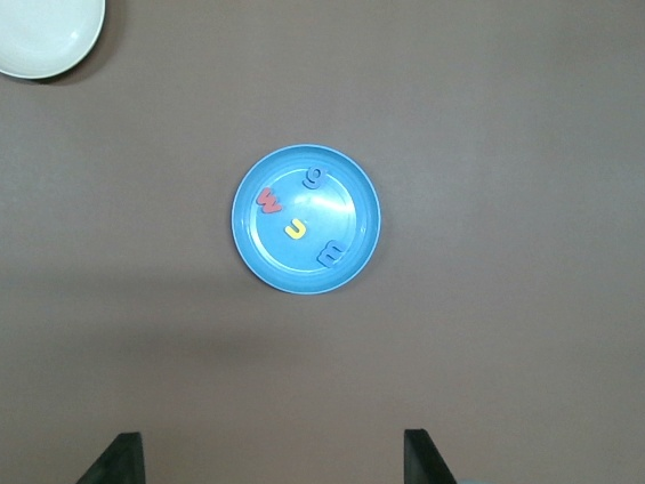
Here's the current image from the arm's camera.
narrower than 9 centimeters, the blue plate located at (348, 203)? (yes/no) no
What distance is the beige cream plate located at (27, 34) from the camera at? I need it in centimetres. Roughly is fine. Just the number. 57
